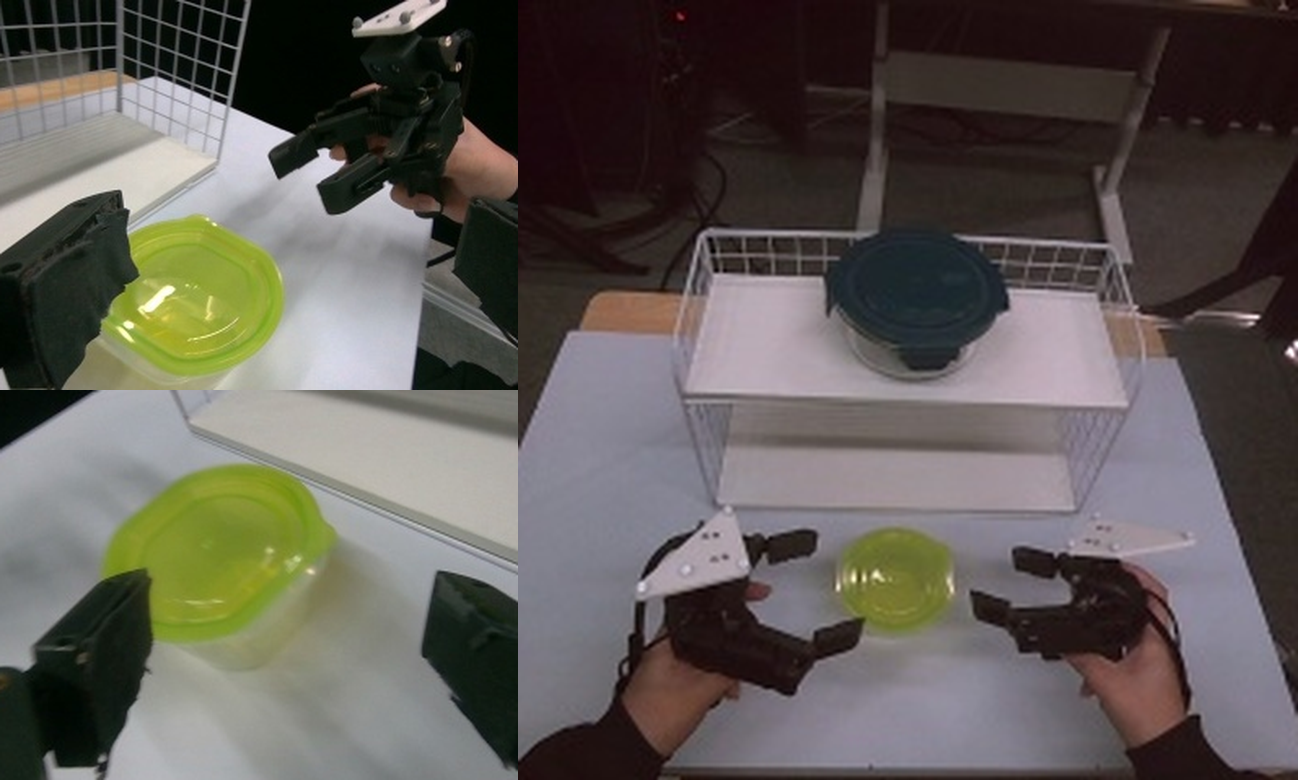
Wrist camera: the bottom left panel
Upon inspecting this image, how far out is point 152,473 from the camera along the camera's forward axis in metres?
0.347

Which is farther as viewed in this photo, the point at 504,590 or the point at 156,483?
the point at 156,483

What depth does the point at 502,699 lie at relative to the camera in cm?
7.3

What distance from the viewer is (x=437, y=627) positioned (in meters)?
0.093

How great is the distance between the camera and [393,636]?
197 mm

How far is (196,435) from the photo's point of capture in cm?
36.4

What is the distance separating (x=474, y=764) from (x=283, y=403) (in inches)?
11.29

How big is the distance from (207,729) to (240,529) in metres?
0.097

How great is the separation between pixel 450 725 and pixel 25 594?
0.289m

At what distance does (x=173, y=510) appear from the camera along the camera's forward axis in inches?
8.02

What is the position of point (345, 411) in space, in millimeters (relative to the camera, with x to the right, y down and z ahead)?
(65, -130, 299)

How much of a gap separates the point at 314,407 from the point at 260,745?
253mm

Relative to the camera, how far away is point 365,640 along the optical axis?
0.200 meters

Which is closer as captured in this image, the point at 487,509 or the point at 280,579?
the point at 280,579

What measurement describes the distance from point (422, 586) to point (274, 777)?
119mm

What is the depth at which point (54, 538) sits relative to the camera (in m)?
0.328

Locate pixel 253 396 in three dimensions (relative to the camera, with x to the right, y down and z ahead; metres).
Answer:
(-0.005, -0.167, 0.352)

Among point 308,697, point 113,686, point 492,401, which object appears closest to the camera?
point 113,686

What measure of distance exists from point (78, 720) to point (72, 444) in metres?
0.437

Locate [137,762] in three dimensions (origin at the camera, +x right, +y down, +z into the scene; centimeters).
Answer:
(-5.9, 8.6, 19.3)

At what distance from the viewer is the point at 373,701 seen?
18.2 cm

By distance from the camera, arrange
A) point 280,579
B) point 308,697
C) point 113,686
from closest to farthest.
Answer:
1. point 113,686
2. point 280,579
3. point 308,697

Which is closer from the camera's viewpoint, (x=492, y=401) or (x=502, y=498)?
(x=502, y=498)
